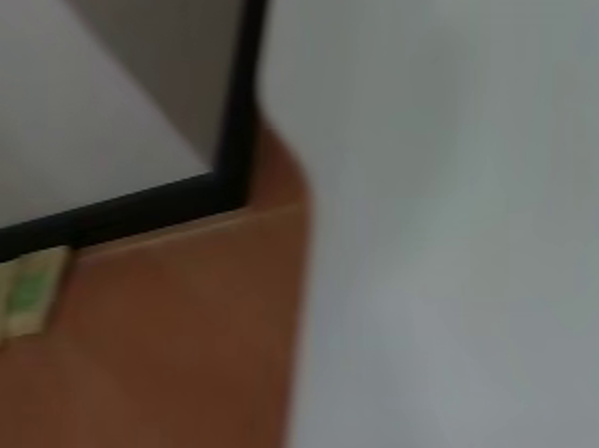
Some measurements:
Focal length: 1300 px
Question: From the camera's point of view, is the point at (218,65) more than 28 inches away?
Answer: Yes.

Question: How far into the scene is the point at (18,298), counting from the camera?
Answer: 153.5 centimeters.

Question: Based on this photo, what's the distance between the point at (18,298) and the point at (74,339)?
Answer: 11.3 centimeters.

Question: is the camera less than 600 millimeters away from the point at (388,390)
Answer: Yes.

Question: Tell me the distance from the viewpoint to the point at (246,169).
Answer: 148.1 centimeters.

